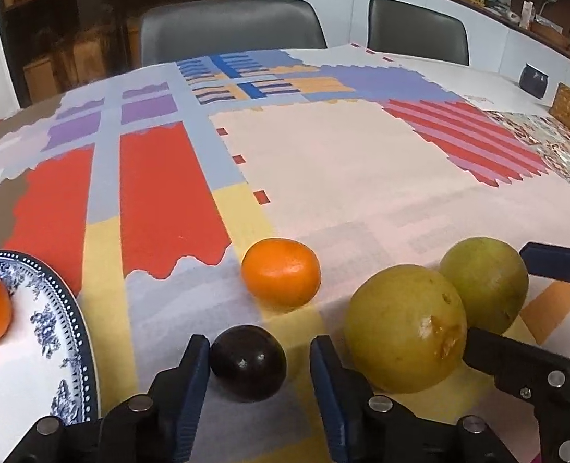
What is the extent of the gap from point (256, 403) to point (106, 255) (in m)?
0.12

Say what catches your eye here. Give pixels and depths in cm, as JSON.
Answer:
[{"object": "scarred yellow-green fruit", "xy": [405, 327], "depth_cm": 9.6}, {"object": "desk", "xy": [342, 180], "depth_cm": 22.4}, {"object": "orange", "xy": [280, 273], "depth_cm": 13.1}]

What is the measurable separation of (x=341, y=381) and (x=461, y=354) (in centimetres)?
5.0

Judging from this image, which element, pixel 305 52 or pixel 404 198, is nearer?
pixel 404 198

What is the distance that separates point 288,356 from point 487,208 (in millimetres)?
199

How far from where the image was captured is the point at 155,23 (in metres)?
0.45

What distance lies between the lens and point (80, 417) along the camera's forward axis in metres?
0.09

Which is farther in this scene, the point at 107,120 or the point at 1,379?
the point at 107,120

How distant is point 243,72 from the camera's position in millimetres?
406

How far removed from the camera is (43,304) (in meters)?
0.12

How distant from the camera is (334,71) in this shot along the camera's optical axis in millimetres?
436

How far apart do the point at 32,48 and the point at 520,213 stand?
1.38 metres

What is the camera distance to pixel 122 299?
14.3 centimetres

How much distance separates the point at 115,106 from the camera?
1.059 ft

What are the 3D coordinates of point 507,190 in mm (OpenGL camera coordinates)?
(207, 43, -245)

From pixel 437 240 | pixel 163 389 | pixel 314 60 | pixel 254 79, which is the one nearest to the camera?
pixel 163 389

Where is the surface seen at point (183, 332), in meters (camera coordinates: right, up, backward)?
(-0.045, -0.045, -0.133)

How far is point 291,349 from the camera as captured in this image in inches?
5.19
